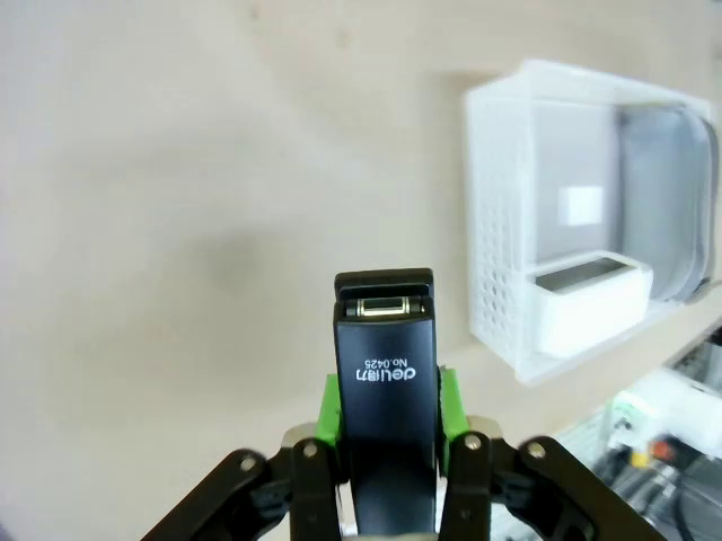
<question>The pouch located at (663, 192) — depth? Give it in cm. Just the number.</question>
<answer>30.6</answer>
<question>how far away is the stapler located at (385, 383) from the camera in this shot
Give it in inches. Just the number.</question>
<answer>4.4</answer>
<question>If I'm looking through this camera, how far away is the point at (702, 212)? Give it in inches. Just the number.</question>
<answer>10.8</answer>
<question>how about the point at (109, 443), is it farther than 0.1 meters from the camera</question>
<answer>Yes</answer>
